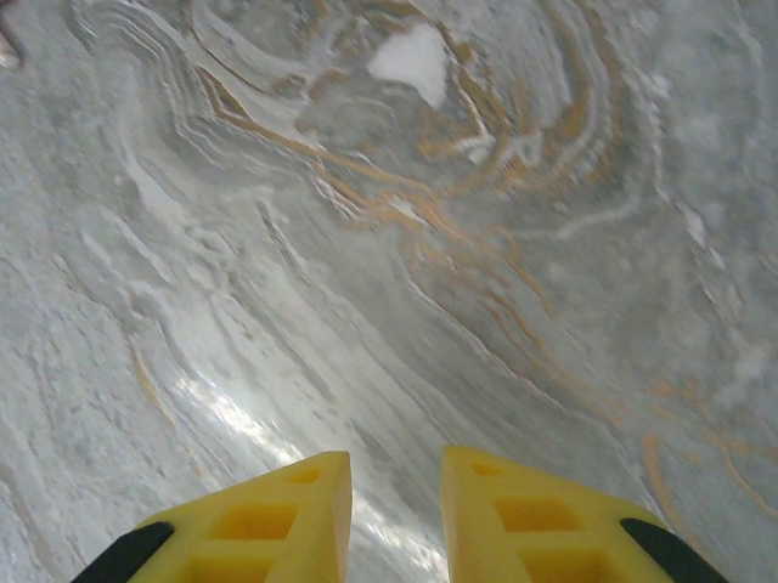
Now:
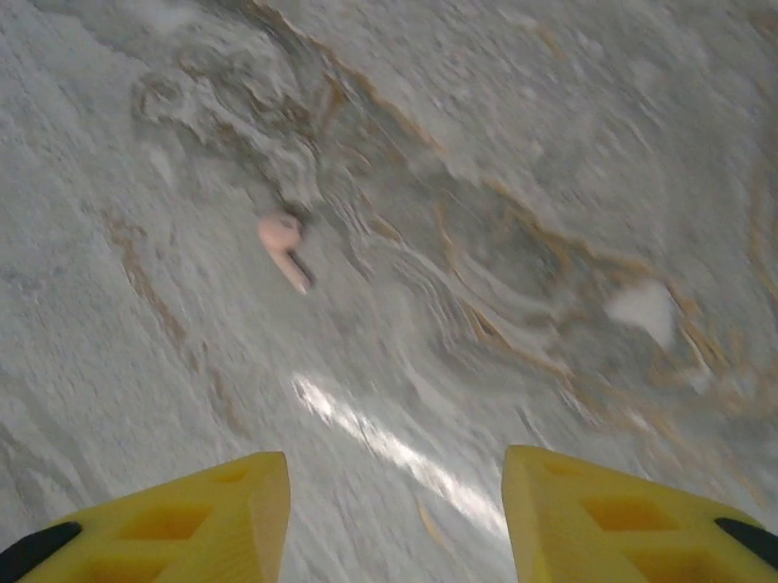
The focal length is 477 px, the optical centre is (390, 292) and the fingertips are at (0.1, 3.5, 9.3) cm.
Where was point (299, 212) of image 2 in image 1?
out of view
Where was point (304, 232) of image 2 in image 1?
out of view
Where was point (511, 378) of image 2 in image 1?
[253, 166]
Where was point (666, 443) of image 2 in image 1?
[437, 235]
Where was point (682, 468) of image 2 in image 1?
[457, 269]
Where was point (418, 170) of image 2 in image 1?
out of view
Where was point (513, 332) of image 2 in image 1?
[258, 103]
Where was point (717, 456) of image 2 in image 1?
[498, 246]
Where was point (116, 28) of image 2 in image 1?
out of view
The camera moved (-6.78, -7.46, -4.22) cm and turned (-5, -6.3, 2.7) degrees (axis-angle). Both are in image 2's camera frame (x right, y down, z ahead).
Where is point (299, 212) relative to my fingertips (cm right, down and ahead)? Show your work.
Same point in image 1: out of view, so can't triangulate
Depth by eye ≈ 18.9 cm
Right of the camera = (x - centre x) · depth / focal length = (299 - 390) · 18.9 / 477 = -3.6 cm
Down from the camera = (y - centre y) · depth / focal length = (212 - 292) · 18.9 / 477 = -3.2 cm
From the fingertips = (right, down, depth) - fingertips = (-3.6, -3.2, 18.9) - (0.1, 3.5, 9.3) = (-3.7, -6.7, 9.6) cm
If I closed now, would that point be between the fingertips? no
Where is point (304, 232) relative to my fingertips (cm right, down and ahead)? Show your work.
Same point in image 1: out of view, so can't triangulate
Depth by eye ≈ 18.9 cm
Right of the camera = (x - centre x) · depth / focal length = (304 - 390) · 18.9 / 477 = -3.4 cm
Down from the camera = (y - centre y) · depth / focal length = (232 - 292) · 18.9 / 477 = -2.4 cm
From the fingertips = (right, down, depth) - fingertips = (-3.4, -2.4, 18.9) - (0.1, 3.5, 9.3) = (-3.5, -5.9, 9.6) cm
If I closed now, would that point be between the fingertips? no
